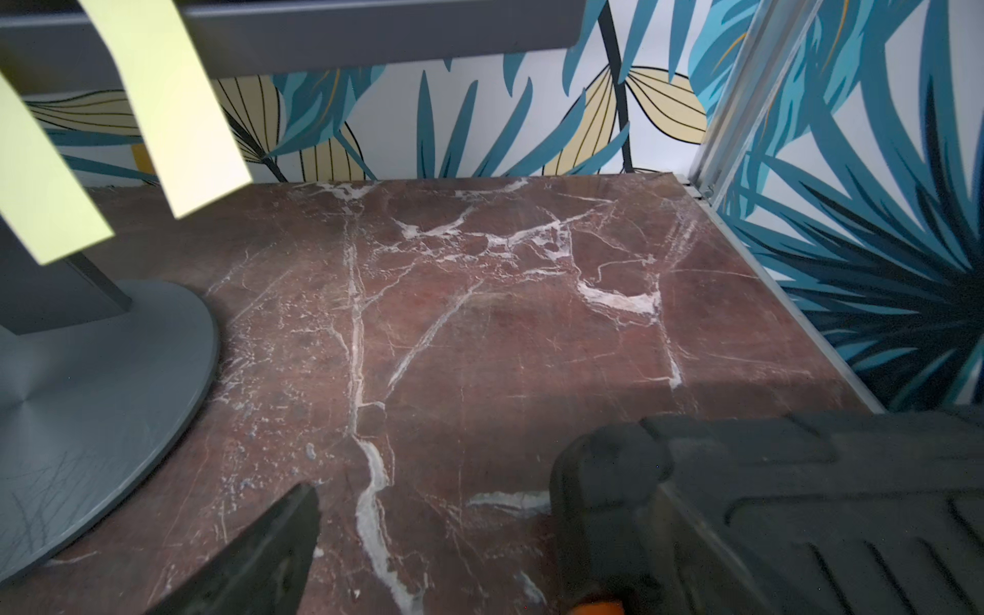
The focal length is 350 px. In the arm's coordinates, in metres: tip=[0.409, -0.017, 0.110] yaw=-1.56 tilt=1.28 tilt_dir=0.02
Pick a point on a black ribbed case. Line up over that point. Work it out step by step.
Black ribbed case: at (798, 506)
Spot straight below the gripper: (485, 580)
Gap right in the image ~ 0.099 m
Gap up in the image ~ 0.005 m
Image right, in the arm's axes = (cos(yaw), sin(yaw)) = (cos(-1.56), sin(-1.56)) = (0.011, -1.000)
Image up, in the arm's axes = (-sin(yaw), cos(yaw)) = (1.000, 0.011)
Move = gap right * image right + gap up * image up = 0.099 * (0.011, -1.000) + 0.005 * (1.000, 0.011) = (0.006, -0.099) m
Target = tip + move = (0.409, -0.017) + (0.006, -0.099) = (0.415, -0.116) m
Length of the move = sqrt(0.006**2 + (-0.099)**2) = 0.099 m
Lined up already (within 0.02 m)? 0.099 >= 0.02, so no
